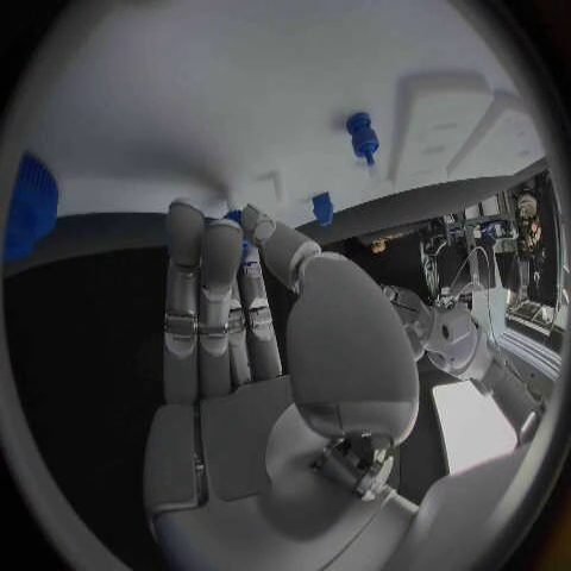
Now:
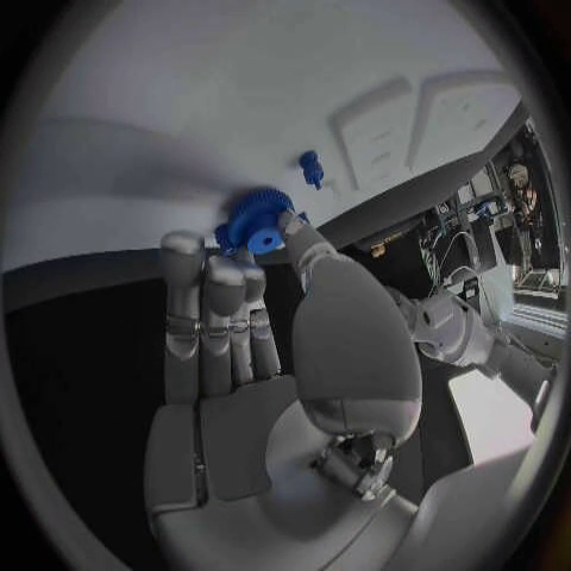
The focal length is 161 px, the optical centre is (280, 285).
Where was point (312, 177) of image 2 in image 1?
[363, 148]
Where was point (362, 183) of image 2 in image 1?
[401, 173]
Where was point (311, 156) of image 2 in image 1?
[363, 120]
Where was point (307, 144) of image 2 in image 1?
[367, 102]
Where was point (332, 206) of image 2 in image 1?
[359, 192]
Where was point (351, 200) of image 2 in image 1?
[380, 190]
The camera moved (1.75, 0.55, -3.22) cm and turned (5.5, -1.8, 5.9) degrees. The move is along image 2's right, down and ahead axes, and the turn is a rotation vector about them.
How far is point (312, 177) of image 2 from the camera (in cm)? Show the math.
Same point in image 1: (363, 148)
Lens distortion: too large to triangulate
Depth ≈ 9.6 cm
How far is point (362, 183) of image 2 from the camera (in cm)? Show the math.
Same point in image 1: (401, 173)
Lens distortion: too large to triangulate
Depth ≈ 14.9 cm
